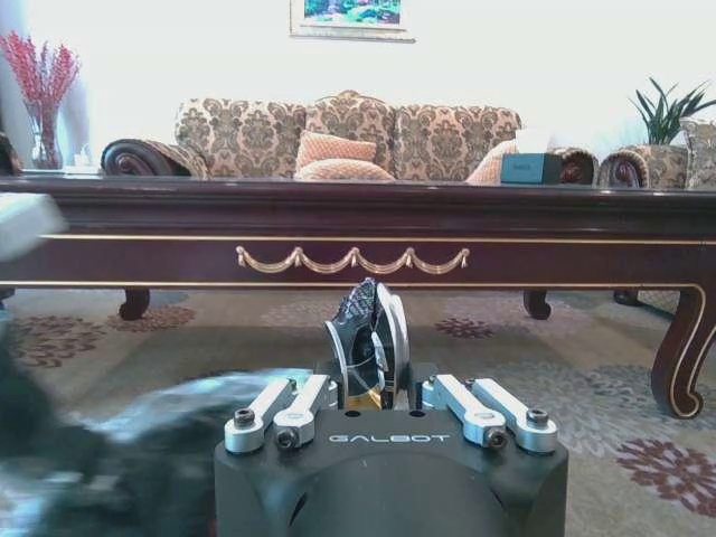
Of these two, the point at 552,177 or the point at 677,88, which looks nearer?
the point at 552,177

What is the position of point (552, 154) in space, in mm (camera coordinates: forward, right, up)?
(1179, 541, 317)

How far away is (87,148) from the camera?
9.247ft

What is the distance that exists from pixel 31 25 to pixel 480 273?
10.533 feet

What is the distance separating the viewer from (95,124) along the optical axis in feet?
9.164

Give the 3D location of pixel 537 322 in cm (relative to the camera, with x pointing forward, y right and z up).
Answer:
(164.6, 69.8, -19.1)

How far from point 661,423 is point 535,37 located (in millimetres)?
2664

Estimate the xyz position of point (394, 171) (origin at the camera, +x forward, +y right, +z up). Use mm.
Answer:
(2623, 252, 600)

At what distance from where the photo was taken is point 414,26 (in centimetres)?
276.1

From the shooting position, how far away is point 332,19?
2.735m

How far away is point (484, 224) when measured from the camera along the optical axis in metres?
0.863

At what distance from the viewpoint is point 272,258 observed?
2.824ft

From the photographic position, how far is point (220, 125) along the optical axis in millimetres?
2539

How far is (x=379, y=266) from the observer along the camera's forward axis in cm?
87.8

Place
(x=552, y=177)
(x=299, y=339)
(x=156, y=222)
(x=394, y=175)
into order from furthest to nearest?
(x=394, y=175)
(x=299, y=339)
(x=552, y=177)
(x=156, y=222)

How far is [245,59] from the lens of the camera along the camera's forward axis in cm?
276.4

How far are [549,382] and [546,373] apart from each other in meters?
0.057

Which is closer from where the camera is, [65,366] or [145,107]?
[65,366]

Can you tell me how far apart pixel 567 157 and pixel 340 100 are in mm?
1335

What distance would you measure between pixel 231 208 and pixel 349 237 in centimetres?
23.1

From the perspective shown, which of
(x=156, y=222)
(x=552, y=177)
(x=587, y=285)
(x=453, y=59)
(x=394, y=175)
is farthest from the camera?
(x=453, y=59)

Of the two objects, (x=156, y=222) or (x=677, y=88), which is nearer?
(x=156, y=222)

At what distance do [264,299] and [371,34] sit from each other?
1.917 m
